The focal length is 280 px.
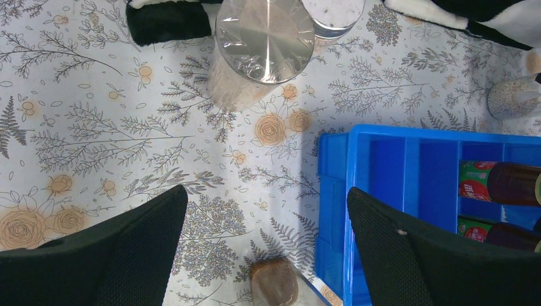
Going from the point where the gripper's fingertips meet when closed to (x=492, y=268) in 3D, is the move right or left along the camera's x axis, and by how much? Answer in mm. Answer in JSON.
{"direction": "right", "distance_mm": 45}

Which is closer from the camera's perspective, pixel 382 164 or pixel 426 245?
pixel 426 245

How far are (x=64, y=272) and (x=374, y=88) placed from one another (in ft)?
1.294

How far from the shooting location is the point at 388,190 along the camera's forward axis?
0.347 m

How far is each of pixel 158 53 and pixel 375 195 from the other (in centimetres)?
32.2

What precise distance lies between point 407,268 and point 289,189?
0.266 metres

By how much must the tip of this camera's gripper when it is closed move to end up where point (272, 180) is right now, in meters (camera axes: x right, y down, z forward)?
(0.002, 0.011, 0.194)

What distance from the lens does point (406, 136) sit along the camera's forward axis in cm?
30.0

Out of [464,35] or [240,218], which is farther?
[464,35]

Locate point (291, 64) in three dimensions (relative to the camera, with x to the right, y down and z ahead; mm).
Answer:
(14, -63, 188)

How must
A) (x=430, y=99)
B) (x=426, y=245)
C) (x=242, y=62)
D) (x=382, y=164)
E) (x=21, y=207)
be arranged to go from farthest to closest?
(x=430, y=99)
(x=382, y=164)
(x=21, y=207)
(x=242, y=62)
(x=426, y=245)

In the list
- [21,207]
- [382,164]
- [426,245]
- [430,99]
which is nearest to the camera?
[426,245]

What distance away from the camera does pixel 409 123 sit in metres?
0.402

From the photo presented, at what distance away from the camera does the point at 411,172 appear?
15.65 inches

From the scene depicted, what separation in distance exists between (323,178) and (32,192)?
1.034ft

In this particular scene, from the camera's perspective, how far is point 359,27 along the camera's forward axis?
1.239ft

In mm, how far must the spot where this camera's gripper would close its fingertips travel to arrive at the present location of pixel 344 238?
165

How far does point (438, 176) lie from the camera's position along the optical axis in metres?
0.370

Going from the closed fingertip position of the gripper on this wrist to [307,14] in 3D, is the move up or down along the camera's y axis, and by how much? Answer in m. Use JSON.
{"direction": "up", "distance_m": 0.117}

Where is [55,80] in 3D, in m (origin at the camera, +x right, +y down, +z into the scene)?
(-0.222, -0.078, 0.278)

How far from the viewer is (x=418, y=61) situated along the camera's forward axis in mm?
406

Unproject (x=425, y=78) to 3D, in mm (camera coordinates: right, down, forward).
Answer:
(232, -117, 410)

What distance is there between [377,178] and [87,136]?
34.9cm

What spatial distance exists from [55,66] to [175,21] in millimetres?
130

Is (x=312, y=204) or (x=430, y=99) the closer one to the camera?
(x=312, y=204)

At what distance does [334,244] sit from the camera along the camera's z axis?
1.000 feet

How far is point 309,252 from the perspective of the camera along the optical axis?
0.358m
